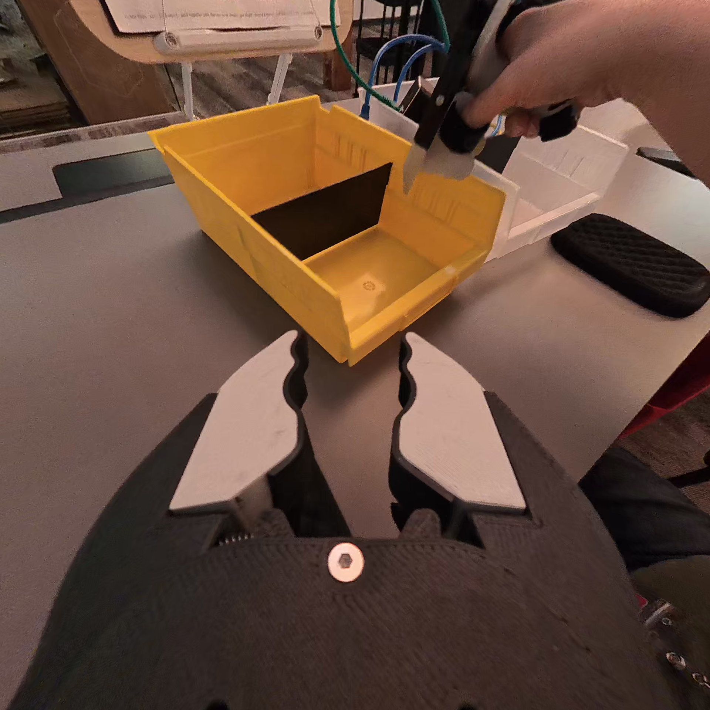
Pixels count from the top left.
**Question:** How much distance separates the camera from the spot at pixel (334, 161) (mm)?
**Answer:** ~400 millimeters

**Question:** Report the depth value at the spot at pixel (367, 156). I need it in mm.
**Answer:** ~363 millimeters

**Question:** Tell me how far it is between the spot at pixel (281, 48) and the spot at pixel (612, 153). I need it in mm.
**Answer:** ~452 millimeters

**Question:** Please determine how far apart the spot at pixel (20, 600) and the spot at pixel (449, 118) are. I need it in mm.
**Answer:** ~439 millimeters

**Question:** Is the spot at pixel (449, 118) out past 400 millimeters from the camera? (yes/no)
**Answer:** No

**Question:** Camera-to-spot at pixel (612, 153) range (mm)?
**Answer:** ~377 millimeters

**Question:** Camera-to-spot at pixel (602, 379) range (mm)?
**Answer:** ~295 millimeters

